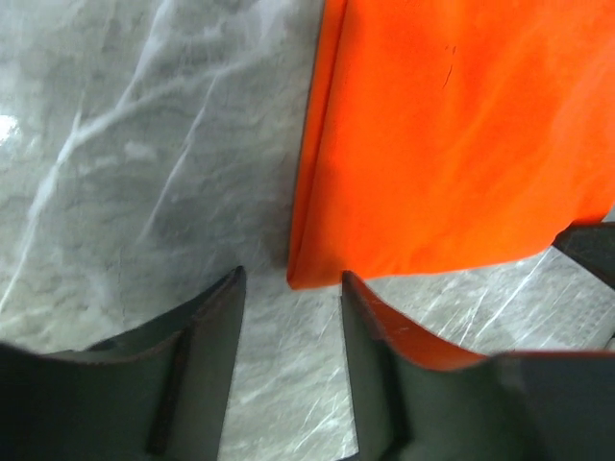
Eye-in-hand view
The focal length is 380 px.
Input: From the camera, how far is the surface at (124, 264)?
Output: 5.0 inches
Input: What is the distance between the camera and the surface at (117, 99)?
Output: 4.1 inches
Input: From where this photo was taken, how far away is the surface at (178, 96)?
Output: 4.3 inches
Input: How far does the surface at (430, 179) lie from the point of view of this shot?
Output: 6.4 inches
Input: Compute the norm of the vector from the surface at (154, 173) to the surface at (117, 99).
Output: 0.9 inches
